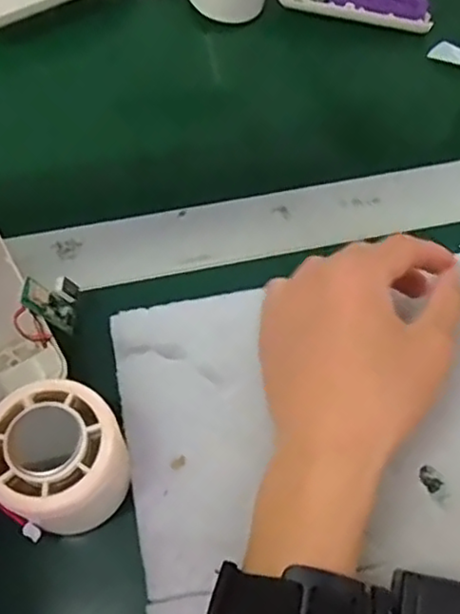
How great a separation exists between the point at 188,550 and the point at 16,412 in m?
0.095

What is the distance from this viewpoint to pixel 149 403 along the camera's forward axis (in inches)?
12.47

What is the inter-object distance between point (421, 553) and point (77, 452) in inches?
6.15

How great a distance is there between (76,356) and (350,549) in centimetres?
16.8

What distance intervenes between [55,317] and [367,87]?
14.02 inches

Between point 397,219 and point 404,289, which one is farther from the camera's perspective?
point 397,219

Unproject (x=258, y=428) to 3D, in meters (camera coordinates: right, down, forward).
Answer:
(0.013, 0.057, 0.307)

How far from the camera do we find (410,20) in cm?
43.9

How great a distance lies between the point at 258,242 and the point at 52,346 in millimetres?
130

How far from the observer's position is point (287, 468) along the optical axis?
25.4 centimetres

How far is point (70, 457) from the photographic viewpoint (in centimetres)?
26.4

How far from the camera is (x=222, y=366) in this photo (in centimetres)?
32.3

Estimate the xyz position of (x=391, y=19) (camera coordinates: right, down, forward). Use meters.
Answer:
(0.108, -0.192, 0.441)

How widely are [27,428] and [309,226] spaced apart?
194 mm

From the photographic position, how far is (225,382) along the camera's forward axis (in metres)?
0.320

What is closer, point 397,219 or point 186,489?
point 186,489

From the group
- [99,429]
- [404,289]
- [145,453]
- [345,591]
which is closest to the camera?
[345,591]

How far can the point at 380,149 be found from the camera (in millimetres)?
605

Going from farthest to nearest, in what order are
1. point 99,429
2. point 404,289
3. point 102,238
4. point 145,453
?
point 102,238, point 404,289, point 145,453, point 99,429

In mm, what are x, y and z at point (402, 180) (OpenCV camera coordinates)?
(101, -74, 386)

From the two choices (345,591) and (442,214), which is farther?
(442,214)

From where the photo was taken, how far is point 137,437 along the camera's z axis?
31.0 centimetres

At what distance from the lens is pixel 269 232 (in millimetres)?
376
